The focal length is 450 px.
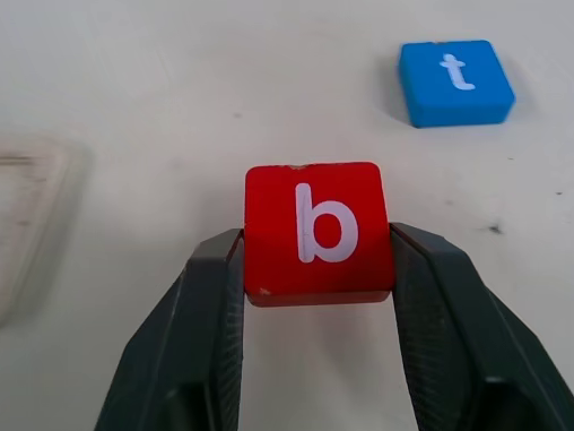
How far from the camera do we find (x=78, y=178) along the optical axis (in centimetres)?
13.8

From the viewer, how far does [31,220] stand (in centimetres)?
13.0

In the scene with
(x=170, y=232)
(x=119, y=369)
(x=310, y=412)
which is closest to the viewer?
(x=119, y=369)

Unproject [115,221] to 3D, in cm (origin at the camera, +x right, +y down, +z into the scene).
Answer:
(-5.0, 0.2, 13.0)

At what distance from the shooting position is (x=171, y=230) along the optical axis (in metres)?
0.127

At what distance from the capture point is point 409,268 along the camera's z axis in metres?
0.084

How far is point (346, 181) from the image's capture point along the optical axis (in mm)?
103

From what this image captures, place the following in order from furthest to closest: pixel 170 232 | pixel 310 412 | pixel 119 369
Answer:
pixel 170 232
pixel 310 412
pixel 119 369

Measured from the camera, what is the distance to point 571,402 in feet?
0.191

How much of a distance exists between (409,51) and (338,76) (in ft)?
0.085

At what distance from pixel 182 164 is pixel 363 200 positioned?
65 millimetres

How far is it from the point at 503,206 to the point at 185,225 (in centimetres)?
9.3

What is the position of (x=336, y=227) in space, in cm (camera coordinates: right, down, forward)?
(1.1, 0.3, 9.7)

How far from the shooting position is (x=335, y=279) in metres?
0.092

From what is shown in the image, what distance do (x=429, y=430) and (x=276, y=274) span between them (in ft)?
0.132

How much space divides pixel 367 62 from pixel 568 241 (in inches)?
3.54

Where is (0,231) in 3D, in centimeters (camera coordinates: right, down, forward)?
(-8.2, 0.5, 12.8)

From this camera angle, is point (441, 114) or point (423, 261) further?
point (441, 114)

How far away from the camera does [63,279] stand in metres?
0.119

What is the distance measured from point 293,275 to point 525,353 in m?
0.046

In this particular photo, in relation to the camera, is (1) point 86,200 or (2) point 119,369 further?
(1) point 86,200

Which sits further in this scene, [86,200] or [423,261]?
[86,200]

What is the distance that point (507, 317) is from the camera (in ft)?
0.214
